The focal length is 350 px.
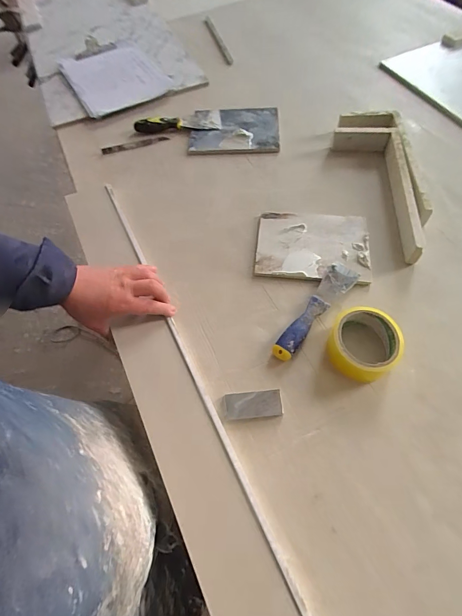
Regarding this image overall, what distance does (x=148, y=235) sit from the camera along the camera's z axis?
64.3cm

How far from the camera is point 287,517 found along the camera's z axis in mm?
408

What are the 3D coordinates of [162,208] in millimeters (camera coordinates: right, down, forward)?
(-135, -194, 674)

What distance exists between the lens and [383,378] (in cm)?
48.2

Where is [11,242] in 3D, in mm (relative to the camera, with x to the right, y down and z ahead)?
(-296, -88, 464)

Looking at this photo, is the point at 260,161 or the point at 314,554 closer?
the point at 314,554

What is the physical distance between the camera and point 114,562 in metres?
0.294

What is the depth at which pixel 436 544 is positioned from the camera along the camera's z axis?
0.390 m

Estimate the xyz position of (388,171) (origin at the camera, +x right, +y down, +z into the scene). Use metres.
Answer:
(0.291, -0.253, 0.642)

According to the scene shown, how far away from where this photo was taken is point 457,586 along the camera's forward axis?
373 mm

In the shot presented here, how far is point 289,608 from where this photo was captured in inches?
14.06

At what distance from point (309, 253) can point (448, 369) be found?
267 mm

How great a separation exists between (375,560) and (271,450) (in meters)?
0.159

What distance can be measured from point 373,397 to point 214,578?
0.951 feet

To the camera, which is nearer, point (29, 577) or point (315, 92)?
point (29, 577)

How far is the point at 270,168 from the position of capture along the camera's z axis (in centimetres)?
70.2

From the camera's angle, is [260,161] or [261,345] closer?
[261,345]

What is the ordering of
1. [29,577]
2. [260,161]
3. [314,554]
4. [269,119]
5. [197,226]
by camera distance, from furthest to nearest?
[269,119] > [260,161] > [197,226] > [314,554] > [29,577]

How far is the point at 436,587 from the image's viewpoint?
37.5 centimetres

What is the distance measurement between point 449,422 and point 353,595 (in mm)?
238

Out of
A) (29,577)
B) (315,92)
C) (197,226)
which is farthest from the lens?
(315,92)

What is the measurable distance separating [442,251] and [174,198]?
0.494 meters

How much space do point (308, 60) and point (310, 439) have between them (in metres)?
1.005
